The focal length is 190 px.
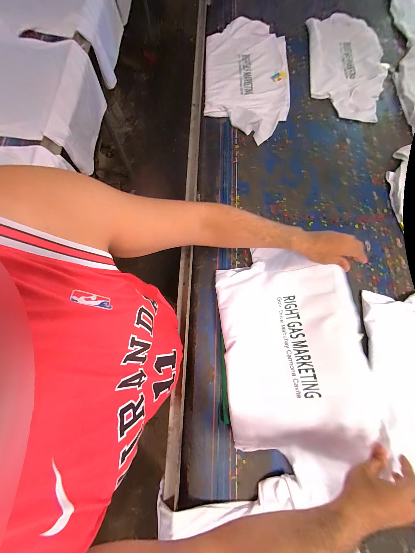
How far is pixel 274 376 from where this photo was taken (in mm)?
499

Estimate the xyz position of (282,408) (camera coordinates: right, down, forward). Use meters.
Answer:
(0.184, 0.321, 0.471)

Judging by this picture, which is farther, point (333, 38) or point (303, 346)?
point (333, 38)

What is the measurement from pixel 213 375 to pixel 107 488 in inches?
14.91

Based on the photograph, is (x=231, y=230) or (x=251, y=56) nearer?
(x=231, y=230)

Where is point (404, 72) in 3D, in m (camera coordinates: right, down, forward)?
(0.847, -0.877, 0.830)

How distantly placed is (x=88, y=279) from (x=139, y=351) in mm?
123

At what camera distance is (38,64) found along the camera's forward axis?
2.618 ft

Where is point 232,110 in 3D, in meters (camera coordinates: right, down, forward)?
(0.098, -0.660, 0.767)

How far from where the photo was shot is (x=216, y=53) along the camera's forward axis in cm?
88.0

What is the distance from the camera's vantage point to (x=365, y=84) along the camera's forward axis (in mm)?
820

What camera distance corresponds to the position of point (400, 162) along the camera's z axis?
0.74 metres

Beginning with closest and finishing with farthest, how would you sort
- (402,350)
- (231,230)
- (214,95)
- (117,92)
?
(231,230) < (402,350) < (214,95) < (117,92)

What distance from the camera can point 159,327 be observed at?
34.6 centimetres

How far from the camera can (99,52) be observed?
875mm

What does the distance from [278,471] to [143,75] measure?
8.514ft

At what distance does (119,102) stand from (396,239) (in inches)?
79.20

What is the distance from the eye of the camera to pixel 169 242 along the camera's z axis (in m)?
0.34

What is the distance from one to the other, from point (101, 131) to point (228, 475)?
2231 mm

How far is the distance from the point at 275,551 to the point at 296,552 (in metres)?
0.03

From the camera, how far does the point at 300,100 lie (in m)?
0.82

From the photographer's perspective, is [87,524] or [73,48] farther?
[73,48]

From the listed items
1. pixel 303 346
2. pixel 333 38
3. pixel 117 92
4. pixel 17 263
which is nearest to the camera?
pixel 17 263
